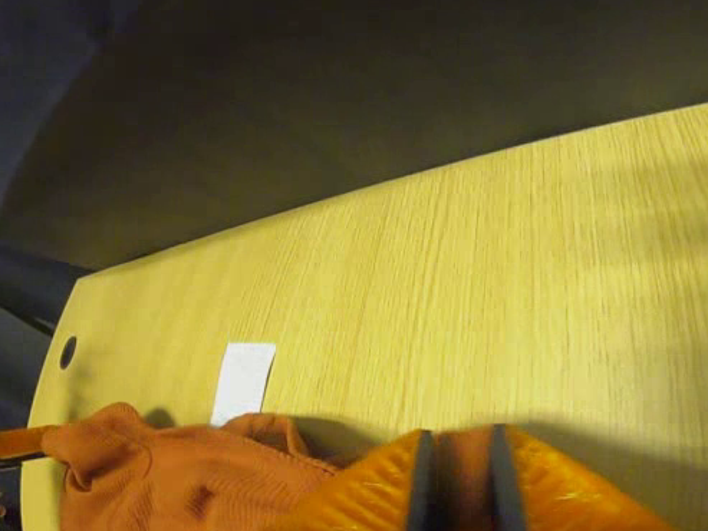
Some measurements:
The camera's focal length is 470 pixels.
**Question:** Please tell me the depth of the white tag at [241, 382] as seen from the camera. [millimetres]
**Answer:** 281

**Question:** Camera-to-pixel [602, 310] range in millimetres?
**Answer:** 168

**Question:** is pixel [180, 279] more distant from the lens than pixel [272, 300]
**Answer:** yep

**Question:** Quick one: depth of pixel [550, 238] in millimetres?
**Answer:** 202

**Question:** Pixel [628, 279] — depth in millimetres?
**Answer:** 167

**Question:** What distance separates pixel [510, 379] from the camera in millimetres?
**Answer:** 179

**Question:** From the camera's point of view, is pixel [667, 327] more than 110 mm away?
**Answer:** yep

